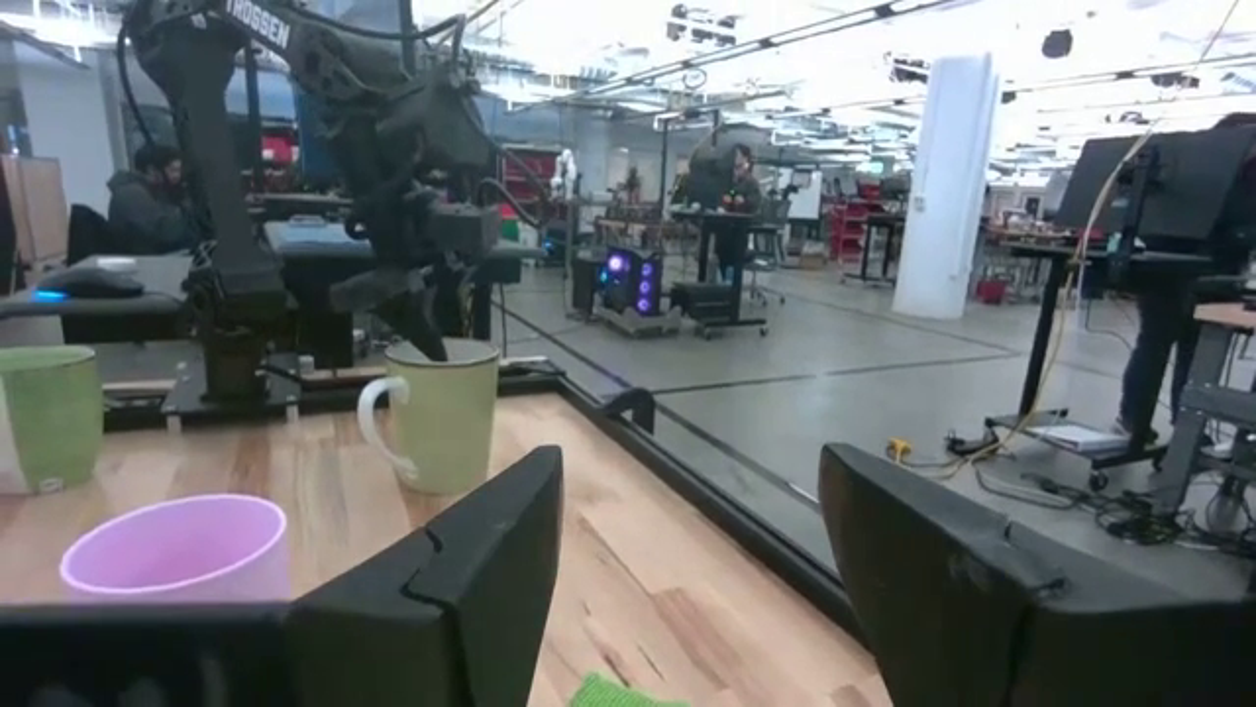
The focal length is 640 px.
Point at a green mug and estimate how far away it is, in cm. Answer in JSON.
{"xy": [442, 391], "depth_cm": 51.2}
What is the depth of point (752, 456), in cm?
285.8
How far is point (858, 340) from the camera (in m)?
5.136
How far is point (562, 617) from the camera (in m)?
0.396
